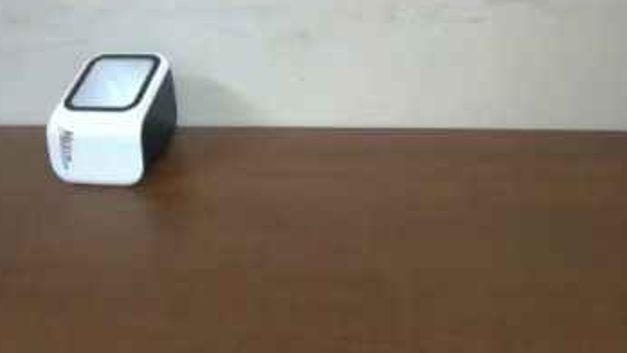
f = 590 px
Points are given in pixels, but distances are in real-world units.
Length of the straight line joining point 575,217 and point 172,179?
About 354 mm apart.
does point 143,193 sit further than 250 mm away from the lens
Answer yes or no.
Yes
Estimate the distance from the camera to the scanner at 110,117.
I'd say 520 mm.
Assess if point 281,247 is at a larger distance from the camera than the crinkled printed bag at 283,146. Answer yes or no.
I can't find the crinkled printed bag in this picture.
